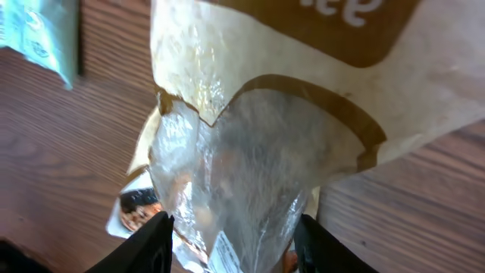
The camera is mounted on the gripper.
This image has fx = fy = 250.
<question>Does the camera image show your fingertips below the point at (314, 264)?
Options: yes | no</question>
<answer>no</answer>
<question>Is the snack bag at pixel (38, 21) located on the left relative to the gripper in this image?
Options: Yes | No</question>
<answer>Yes</answer>
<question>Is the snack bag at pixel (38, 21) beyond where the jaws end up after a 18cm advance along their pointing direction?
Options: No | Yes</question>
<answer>No</answer>
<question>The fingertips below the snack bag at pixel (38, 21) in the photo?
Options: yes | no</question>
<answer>yes</answer>
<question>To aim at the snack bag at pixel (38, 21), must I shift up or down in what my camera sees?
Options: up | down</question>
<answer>up</answer>
